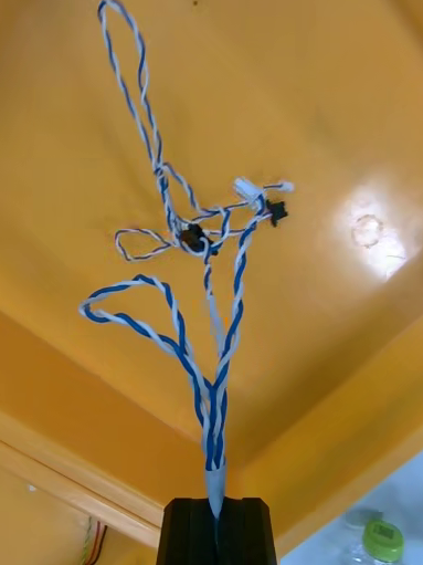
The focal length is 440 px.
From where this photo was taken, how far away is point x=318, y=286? 0.271 m.
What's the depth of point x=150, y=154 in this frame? 0.231 m.
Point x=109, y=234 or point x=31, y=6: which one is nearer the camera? Point x=31, y=6.
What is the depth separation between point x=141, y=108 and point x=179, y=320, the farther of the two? 0.042 m.
